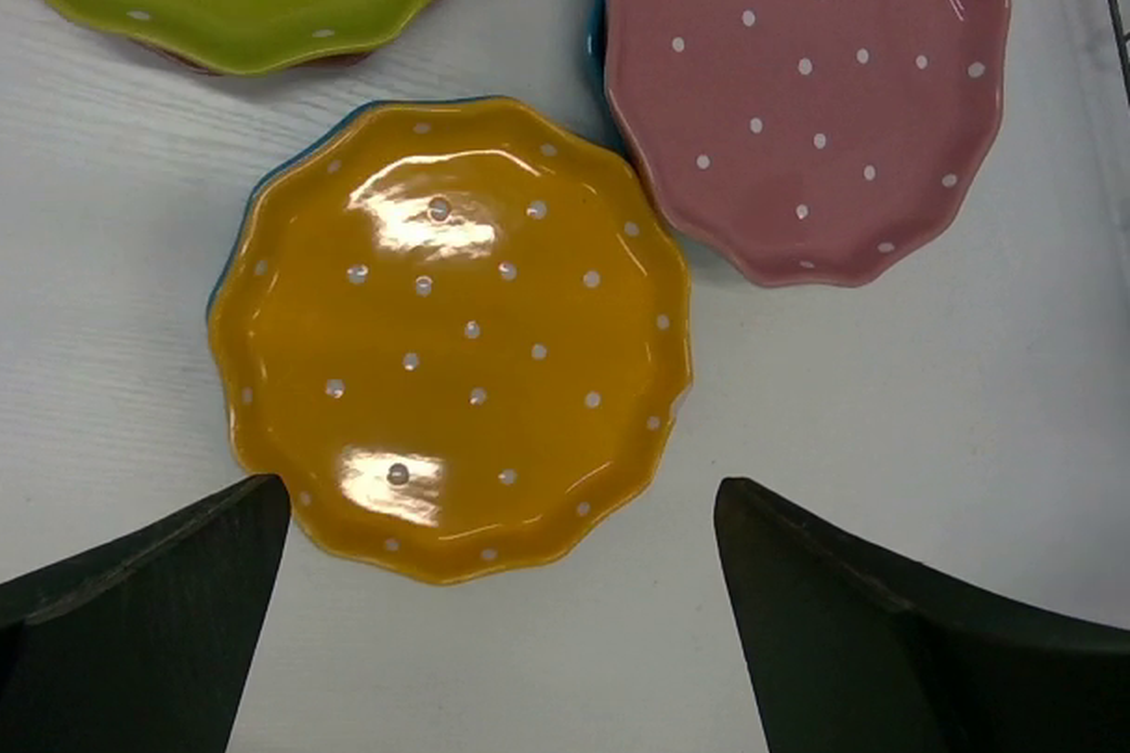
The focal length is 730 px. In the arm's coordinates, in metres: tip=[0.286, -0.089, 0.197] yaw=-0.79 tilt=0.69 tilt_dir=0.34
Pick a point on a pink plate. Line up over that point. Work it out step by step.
Pink plate: pixel (805, 95)
Spot straight below the gripper: (386, 350)
Offset right in the image ~ 0.180 m
Offset up in the image ~ 0.102 m
Image right, in the arm's axes = (cos(yaw), sin(yaw)) = (cos(-0.79), sin(-0.79)) = (0.704, -0.710)
Image up, in the arm's axes = (-sin(yaw), cos(yaw)) = (0.710, 0.704)
Move = offset right * image right + offset up * image up = 0.180 * (0.704, -0.710) + 0.102 * (0.710, 0.704) = (0.199, -0.056) m
Target = tip + move = (0.286, -0.089) + (0.199, -0.056) = (0.485, -0.145) m
Length of the move = sqrt(0.199**2 + (-0.056)**2) = 0.207 m
Lined up before moving (within 0.02 m)? 0.207 >= 0.02, so no
